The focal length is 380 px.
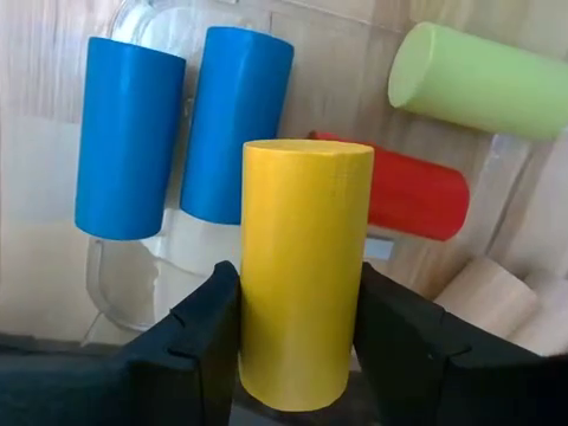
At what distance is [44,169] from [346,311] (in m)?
0.126

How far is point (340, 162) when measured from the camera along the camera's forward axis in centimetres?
7.7

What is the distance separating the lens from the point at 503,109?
0.137 meters

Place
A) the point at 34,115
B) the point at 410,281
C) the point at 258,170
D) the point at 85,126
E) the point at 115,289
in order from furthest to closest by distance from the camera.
the point at 410,281 → the point at 115,289 → the point at 34,115 → the point at 85,126 → the point at 258,170

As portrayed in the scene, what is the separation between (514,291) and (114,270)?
0.544 feet

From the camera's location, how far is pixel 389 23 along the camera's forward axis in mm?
151

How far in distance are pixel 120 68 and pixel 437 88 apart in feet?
0.328

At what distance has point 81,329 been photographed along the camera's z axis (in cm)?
16.5

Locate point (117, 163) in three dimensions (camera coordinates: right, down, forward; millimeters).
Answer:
(-52, -15, 116)

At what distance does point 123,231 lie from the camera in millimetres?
123

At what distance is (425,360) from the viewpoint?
0.066 metres

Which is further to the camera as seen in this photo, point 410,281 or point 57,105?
point 410,281

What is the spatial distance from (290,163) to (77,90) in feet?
0.341

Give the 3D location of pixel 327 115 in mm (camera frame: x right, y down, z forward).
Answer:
(17, -39, 156)

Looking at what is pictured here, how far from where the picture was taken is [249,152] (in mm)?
83

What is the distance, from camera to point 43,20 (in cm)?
12.7

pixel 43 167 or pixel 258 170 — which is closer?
pixel 258 170

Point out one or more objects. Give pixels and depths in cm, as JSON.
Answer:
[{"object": "yellow cylinder", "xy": [303, 272], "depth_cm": 8.3}]
